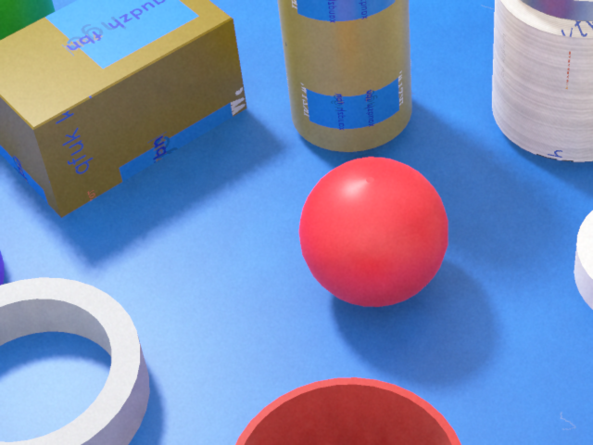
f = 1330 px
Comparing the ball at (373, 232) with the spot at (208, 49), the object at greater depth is the spot at (208, 49).
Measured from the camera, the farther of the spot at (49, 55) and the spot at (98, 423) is the spot at (49, 55).
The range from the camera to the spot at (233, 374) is 23.2 inches.
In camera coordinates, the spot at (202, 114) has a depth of 27.0 inches.
